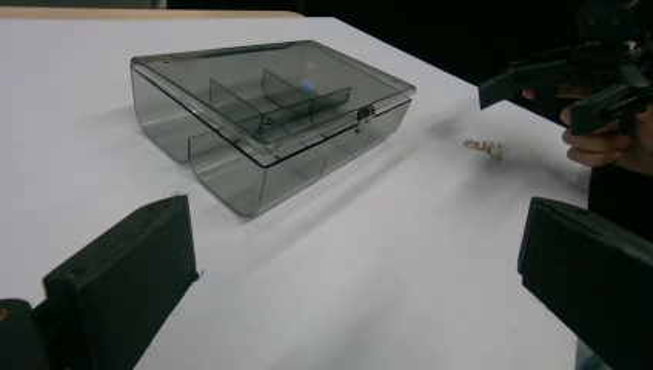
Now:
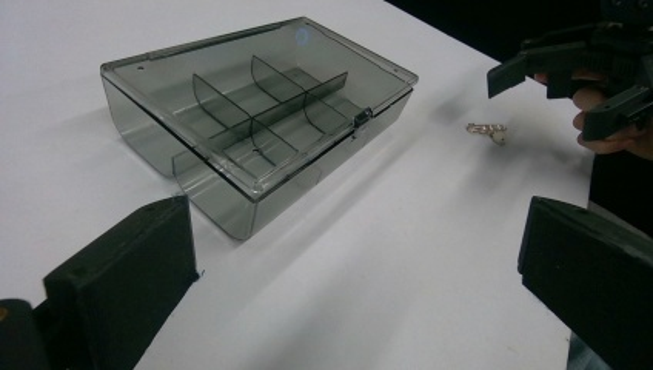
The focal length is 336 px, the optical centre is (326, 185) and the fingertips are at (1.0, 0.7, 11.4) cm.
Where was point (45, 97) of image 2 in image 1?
[75, 95]
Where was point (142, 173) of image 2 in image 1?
[158, 158]
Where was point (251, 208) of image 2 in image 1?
[260, 176]
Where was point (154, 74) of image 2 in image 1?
[177, 70]
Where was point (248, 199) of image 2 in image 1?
[258, 166]
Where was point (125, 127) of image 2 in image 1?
[147, 118]
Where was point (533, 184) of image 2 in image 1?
[530, 193]
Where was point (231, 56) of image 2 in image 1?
[245, 70]
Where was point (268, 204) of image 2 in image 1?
[276, 179]
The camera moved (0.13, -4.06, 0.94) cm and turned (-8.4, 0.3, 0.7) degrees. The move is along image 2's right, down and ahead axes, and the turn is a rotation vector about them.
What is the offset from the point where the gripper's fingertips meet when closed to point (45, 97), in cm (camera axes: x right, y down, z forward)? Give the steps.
Same point in image 1: (75, 95)
Lens distortion: small
Without the rotation = (75, 95) rotated by (8.4, -0.3, -0.7) degrees = (58, 42)
Disparity in y = 42 - 97 = -55 px
Pixels from centre = 42 - 185 = -143 px
Depth = (focal length × move down - pixels from centre × move ahead) / disparity = (336 × (-4.06) - (-143) × 0.94) / (-55) = (-1364.16 - (-134.42)) / (-55) = -1229.74 / (-55) = 22.4 cm
Right of the camera ≈ -19.0 cm
Down from the camera ≈ -5.9 cm
Offset = (right, down, depth) - fingertips = (-19.0, -5.9, 22.4) - (1.0, 0.7, 11.4) = (-20.0, -6.6, 11.0) cm
Between the fingers? no
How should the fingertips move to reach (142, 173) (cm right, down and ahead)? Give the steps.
Same point in image 1: (158, 158)
Lens distortion: small
Without the rotation = (158, 158) rotated by (8.4, -0.3, -0.7) degrees = (151, 109)
Disparity in y = 109 - 173 = -64 px
Pixels from centre = 109 - 185 = -76 px
Depth = (focal length × move down - pixels from centre × move ahead) / disparity = (336 × (-4.06) - (-76) × 0.94) / (-64) = (-1364.16 - (-71.44)) / (-64) = -1292.72 / (-64) = 20.2 cm
Right of the camera = (x - centre x) × depth / focal length = (142 - 326) × 20.2 / 336 = -11.1 cm
Down from the camera = (y - centre y) × depth / focal length = (173 - 185) × 20.2 / 336 = -0.7 cm
Offset = (right, down, depth) - fingertips = (-11.1, -0.7, 20.2) - (1.0, 0.7, 11.4) = (-12.1, -1.4, 8.8) cm
Between the fingers? no
